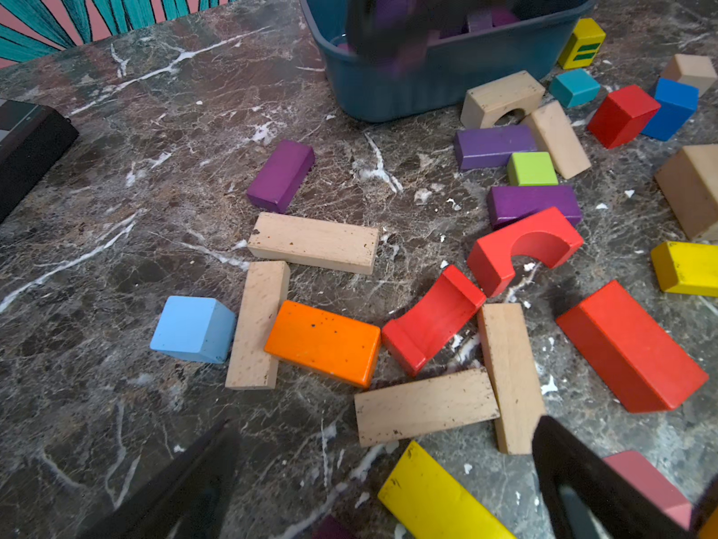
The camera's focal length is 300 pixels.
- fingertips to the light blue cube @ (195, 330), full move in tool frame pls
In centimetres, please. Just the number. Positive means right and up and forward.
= (-10.5, -2.0, 7.2)
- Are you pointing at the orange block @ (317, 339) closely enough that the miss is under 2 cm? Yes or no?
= no
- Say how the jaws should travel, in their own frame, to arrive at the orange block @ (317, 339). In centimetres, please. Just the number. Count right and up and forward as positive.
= (-3.6, -2.2, 6.7)
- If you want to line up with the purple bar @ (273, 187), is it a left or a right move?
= left
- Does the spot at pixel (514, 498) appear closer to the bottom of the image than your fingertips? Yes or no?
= yes
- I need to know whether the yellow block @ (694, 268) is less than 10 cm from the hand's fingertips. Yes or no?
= no
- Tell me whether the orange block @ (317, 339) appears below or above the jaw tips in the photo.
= above
